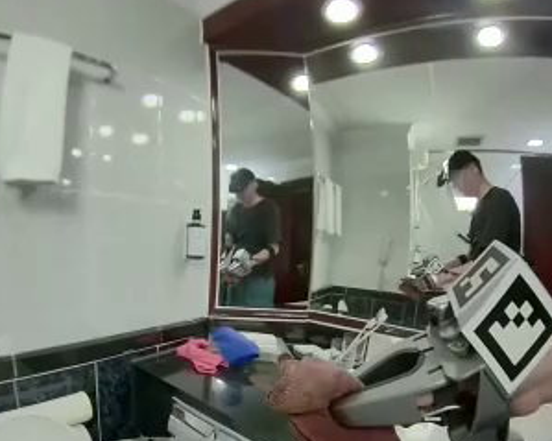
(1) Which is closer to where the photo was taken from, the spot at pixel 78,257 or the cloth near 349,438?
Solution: It looks like the cloth near 349,438 is nearer.
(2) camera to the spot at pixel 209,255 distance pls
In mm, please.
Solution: Looks like 1005 millimeters.
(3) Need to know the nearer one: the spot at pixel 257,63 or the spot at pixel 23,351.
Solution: The closer one is the spot at pixel 23,351.
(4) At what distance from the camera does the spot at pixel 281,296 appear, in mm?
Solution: The camera is 1105 millimeters from the spot at pixel 281,296.
